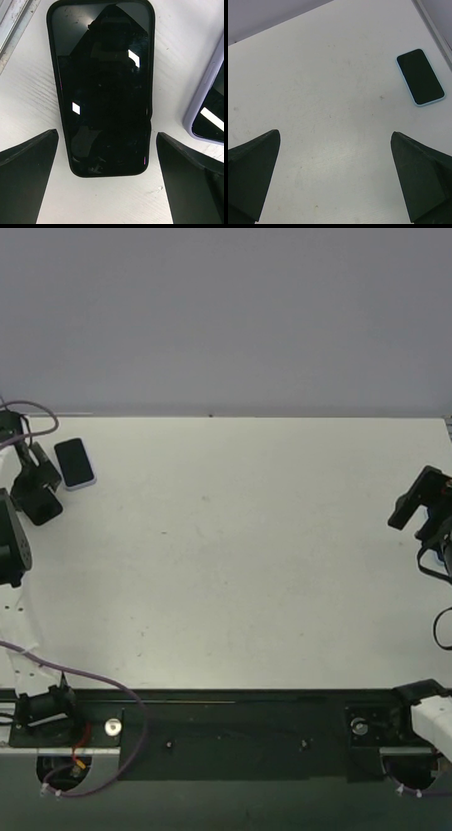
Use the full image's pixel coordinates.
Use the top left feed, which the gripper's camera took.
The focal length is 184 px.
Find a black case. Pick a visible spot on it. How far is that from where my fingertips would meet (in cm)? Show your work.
Where the fingertips would meet: pixel (106, 135), depth ≈ 14.9 cm
Black case: pixel (103, 89), depth ≈ 14.5 cm
Forward = object depth - fingertip depth = 14.5 - 14.9 = -0.4 cm
Right of the fingertips ≈ -0.2 cm
Down from the fingertips ≈ -3.7 cm
Distance = sqrt(forward^2 + right^2 + down^2) = sqrt((-0.4)^2 + (-0.2)^2 + (-3.7)^2) = 3.7 cm
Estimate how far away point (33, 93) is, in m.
0.155
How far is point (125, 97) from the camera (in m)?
0.148
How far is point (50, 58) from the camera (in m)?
0.144
